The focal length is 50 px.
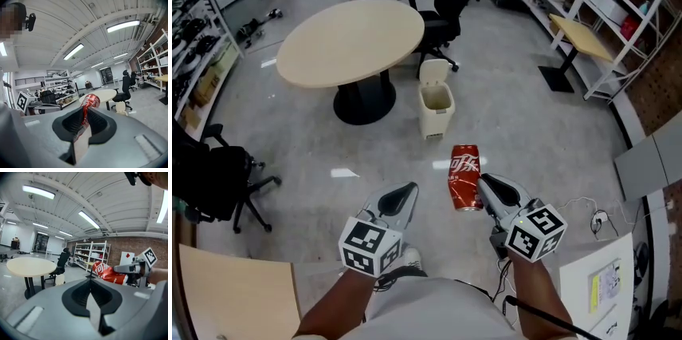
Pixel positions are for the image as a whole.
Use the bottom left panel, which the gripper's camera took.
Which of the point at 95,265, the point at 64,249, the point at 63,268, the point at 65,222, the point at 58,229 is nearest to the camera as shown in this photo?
the point at 95,265

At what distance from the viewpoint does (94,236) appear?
3413mm

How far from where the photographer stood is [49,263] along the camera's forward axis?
981 mm

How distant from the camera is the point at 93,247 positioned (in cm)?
296.5

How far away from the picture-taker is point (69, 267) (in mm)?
3290

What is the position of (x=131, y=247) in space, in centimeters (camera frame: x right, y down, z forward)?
(230.4, -41.2, 182.1)

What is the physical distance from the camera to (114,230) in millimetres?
2393

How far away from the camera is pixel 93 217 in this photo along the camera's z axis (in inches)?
77.21

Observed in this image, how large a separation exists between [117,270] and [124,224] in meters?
2.76

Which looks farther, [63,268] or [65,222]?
[65,222]

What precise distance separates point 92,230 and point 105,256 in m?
1.82

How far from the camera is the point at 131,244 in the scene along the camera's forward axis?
5.978 ft

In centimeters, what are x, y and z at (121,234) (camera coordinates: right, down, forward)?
(188.4, -107.8, 199.6)

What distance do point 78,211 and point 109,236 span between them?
216.1 cm

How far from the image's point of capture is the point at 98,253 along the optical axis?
8.901ft

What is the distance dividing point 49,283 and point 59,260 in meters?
0.81

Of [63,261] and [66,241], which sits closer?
[63,261]

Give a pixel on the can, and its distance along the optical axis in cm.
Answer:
(109, 272), 16.1 cm

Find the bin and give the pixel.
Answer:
(60, 279)
